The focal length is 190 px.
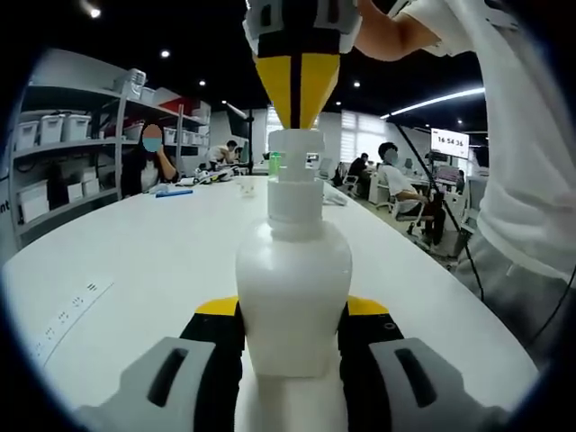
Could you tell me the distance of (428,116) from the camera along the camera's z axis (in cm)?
425.0

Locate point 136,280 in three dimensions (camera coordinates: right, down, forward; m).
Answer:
(-0.243, 0.099, 0.211)

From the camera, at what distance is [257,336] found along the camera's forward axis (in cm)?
9.4

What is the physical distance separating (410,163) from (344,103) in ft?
9.201

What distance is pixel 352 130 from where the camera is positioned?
563.7 cm

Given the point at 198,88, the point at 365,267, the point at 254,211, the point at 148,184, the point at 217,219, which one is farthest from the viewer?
the point at 198,88

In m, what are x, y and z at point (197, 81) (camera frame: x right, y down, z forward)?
(-2.153, -3.083, 3.123)

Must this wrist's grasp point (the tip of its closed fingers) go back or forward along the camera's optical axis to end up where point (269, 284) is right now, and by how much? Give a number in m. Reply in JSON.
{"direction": "back", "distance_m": 0.041}

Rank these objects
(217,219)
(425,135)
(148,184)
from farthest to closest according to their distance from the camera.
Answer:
(425,135), (148,184), (217,219)

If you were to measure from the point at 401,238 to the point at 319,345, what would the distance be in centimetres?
42.8

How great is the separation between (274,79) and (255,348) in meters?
0.159

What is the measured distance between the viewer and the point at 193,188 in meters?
1.026

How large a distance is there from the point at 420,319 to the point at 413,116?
22.032ft

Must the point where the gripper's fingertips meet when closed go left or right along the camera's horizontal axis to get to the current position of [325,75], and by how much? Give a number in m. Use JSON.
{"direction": "right", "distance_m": 0.019}

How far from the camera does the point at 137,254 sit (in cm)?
28.0

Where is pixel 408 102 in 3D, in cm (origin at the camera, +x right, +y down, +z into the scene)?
(320.4, -316.6, 382.5)

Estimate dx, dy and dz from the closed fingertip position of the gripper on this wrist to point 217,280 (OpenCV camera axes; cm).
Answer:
(-10.8, 4.4, 13.2)

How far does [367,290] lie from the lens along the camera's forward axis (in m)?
0.248

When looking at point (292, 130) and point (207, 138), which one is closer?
point (292, 130)

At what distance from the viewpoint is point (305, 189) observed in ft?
0.284

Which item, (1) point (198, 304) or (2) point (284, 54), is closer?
(2) point (284, 54)

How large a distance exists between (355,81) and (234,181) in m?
4.067

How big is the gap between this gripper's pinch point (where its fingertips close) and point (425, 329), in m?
0.192

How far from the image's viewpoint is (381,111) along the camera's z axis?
5.122 metres

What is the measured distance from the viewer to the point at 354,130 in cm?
563.6

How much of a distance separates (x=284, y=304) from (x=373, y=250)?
337 millimetres

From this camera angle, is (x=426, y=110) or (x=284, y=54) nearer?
(x=284, y=54)
